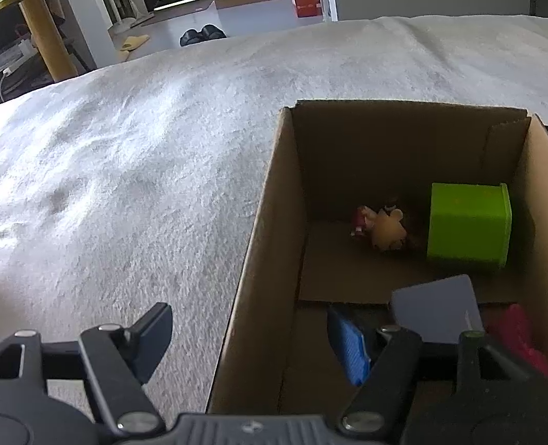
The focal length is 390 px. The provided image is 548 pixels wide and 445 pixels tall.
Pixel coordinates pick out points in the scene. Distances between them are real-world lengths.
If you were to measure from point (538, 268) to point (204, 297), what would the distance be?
0.204m

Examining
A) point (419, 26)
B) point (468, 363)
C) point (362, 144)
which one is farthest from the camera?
point (419, 26)

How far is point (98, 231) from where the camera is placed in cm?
31.6

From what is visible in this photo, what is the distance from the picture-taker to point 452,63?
0.433 m

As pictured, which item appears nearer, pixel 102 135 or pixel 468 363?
pixel 468 363

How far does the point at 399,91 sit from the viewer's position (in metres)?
0.405

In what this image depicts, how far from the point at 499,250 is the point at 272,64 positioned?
0.424 m

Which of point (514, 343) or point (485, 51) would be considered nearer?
point (514, 343)

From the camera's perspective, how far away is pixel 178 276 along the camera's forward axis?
0.863 feet

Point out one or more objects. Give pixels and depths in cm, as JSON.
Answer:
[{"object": "small cartoon figurine", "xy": [384, 228], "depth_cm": 21.8}, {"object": "green cube-shaped container", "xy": [469, 234], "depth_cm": 19.0}, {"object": "bed", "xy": [101, 164], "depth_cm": 40.5}, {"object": "cardboard box", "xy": [250, 257], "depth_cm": 14.3}]

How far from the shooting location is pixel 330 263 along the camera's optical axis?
0.777 ft

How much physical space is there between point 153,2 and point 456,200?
3309 mm

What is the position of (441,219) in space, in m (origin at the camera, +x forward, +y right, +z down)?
(0.196, 0.091, -0.002)

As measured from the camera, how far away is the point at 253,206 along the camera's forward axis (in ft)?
0.989

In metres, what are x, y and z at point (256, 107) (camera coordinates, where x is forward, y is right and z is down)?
(0.429, -0.019, -0.133)

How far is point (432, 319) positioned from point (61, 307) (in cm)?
25.9

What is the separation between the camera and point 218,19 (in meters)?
2.195

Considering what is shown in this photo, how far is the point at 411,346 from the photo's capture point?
89 mm
